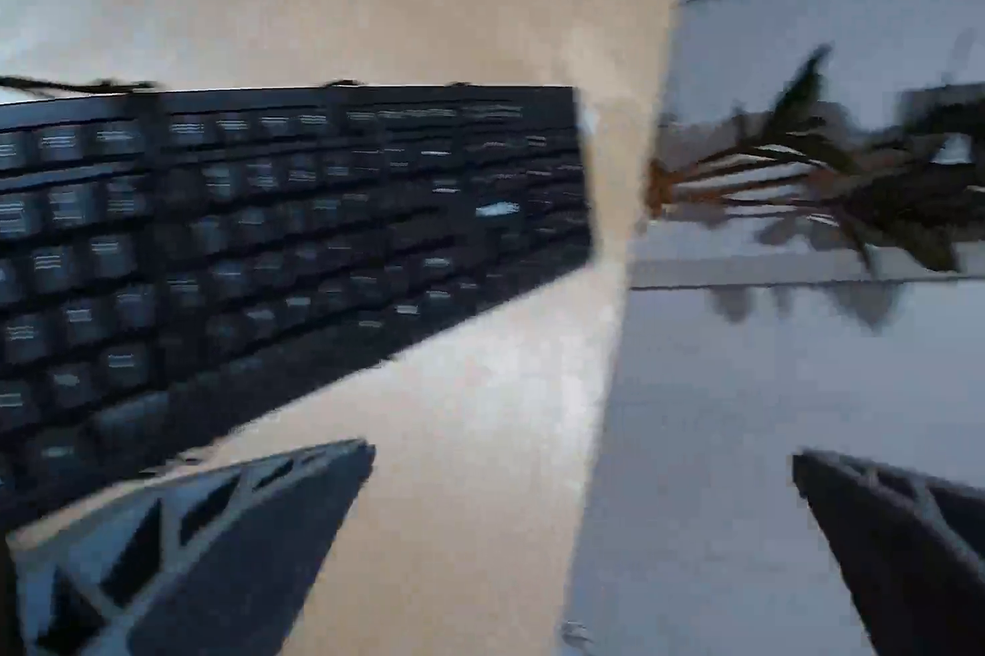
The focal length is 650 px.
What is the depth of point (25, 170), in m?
0.196
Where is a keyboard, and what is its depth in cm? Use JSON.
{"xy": [37, 298], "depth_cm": 19.7}
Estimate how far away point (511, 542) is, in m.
0.422
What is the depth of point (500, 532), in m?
0.413
